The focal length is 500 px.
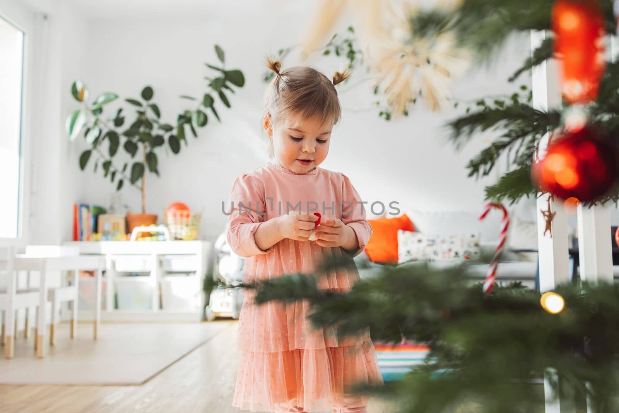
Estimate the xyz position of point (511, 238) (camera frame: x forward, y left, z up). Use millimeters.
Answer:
(3607, -1463, -233)

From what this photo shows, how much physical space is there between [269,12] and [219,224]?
4.15 m

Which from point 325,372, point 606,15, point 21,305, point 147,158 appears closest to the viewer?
point 606,15

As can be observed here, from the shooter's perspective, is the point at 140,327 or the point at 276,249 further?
the point at 140,327

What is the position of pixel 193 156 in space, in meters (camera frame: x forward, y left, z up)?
(4.32, 1.01, 0.43)

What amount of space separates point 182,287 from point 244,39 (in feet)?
7.20

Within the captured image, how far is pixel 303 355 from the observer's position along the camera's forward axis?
1007mm

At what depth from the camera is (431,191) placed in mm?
4184

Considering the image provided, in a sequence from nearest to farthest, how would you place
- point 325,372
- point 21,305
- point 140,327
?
point 325,372
point 21,305
point 140,327

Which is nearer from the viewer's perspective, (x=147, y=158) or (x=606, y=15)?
(x=606, y=15)

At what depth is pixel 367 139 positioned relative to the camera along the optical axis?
14.0ft

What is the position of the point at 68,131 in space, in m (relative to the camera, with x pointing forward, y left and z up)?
(3.74, 1.81, 0.57)

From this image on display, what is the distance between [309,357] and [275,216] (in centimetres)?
32

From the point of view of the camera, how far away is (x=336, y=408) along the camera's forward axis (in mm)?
1063

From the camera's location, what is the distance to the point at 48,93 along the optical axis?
3.79m

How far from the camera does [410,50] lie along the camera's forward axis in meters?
0.24

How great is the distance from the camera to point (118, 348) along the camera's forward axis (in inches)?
102

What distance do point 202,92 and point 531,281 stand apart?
3011 millimetres

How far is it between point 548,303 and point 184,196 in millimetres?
4234

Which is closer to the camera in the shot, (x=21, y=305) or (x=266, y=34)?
(x=21, y=305)

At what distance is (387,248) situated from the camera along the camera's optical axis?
3637mm

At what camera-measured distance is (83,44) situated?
169 inches

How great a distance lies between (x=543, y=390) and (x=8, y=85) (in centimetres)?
407
